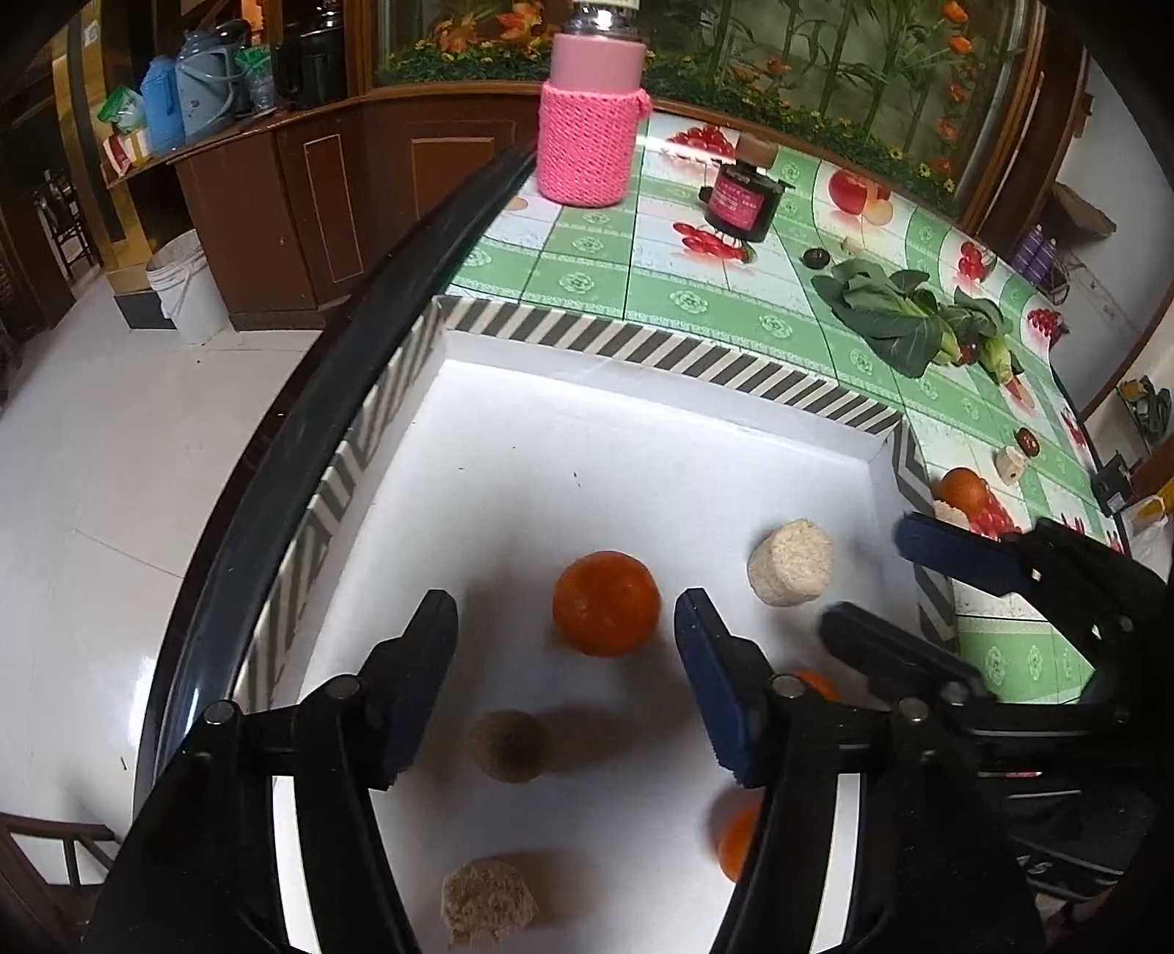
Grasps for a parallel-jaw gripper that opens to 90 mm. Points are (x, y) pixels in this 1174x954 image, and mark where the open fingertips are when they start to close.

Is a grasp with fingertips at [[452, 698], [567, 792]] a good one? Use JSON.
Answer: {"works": true}

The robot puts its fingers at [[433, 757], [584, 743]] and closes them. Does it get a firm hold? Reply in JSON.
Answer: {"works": true}

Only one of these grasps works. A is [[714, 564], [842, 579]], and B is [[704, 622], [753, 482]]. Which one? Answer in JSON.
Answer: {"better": "A", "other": "slips"}

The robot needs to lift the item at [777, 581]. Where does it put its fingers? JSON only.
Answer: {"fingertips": [[747, 519], [821, 627]]}

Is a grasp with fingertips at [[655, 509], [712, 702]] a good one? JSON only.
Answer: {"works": false, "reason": "misses"}

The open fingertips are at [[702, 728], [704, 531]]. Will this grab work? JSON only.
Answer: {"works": false, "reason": "misses"}

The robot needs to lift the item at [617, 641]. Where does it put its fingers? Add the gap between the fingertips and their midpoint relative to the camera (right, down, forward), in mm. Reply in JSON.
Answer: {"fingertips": [[531, 567], [673, 657]], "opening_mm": 55, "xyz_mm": [12, 42, 140]}

